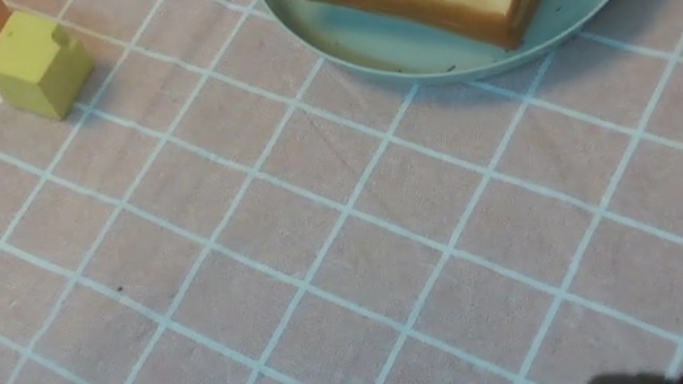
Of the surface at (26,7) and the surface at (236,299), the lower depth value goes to the surface at (236,299).
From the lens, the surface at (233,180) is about 0.541 m away.
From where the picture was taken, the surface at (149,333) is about 0.511 m away.
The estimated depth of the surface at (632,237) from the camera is 0.498 m.
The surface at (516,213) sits 0.511 m from the camera.
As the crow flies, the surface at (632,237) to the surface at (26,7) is 0.325 m.
